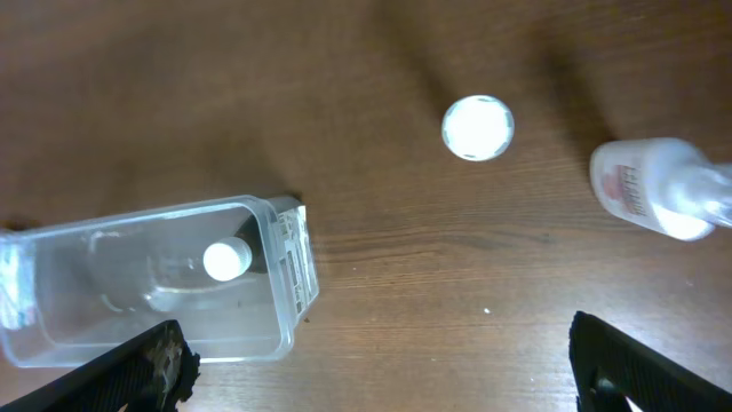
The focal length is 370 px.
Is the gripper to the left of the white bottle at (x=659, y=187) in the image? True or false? True.
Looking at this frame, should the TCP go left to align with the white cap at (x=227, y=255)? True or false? True.
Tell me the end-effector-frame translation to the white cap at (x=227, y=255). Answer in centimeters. It's 10.0 cm to the left, 7.6 cm down and 15.9 cm forward.
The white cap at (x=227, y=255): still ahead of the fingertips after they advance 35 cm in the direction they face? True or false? False.
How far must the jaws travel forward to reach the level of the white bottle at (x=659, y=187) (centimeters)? I'd say 12.8 cm.
